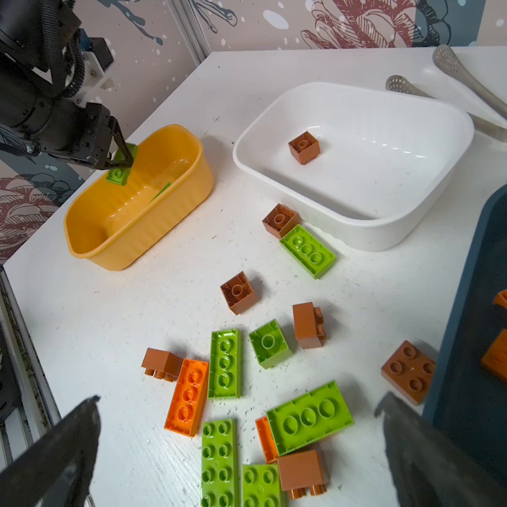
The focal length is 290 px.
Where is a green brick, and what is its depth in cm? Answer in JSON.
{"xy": [315, 414], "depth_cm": 22.8}
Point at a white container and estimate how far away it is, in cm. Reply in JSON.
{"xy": [393, 140], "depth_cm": 35.2}
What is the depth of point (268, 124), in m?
0.410
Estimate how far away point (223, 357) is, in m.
0.297
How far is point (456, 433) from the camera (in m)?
0.206
